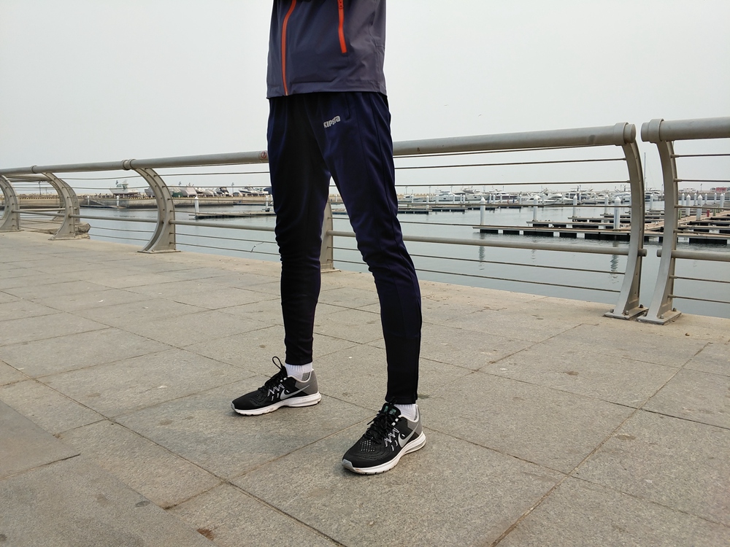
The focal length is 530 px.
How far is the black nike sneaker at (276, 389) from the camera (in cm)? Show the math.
Edges: (231, 402), (318, 387)
True size across the view ≈ 30.3 cm
Apparent size = sqrt((318 - 231)^2 + (402 - 387)^2) = 88 px
Depth = focal length * true size / apparent size = 530 * 30.3 / 88 = 182.5 cm
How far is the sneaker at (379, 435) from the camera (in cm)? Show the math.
Edges: (417, 409), (366, 474)
True size across the view ≈ 23.0 cm
Apparent size = sqrt((417 - 366)^2 + (474 - 409)^2) = 83 px
Depth = focal length * true size / apparent size = 530 * 23.0 / 83 = 146.9 cm
